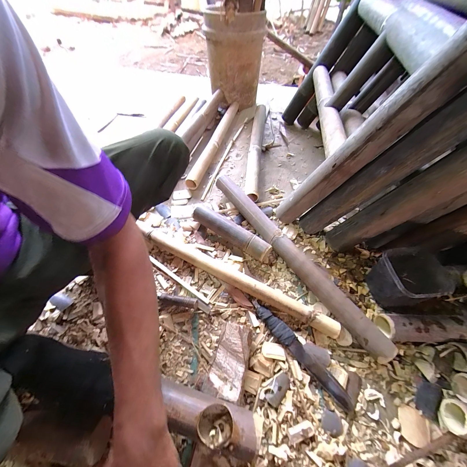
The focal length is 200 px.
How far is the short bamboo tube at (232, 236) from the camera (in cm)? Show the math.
Edges: (194, 207), (268, 255)
True size ≈ 27.3 cm
Apparent size = sqrt((268 - 194)^2 + (255 - 207)^2) = 88 px
Depth = focal length * true size / apparent size = 200 * 27.3 / 88 = 62.0 cm
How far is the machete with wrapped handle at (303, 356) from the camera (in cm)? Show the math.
Edges: (251, 301), (353, 409)
True size ≈ 33.8 cm
Apparent size = sqrt((353 - 251)^2 + (409 - 301)^2) = 149 px
Depth = focal length * true size / apparent size = 200 * 33.8 / 149 = 45.4 cm
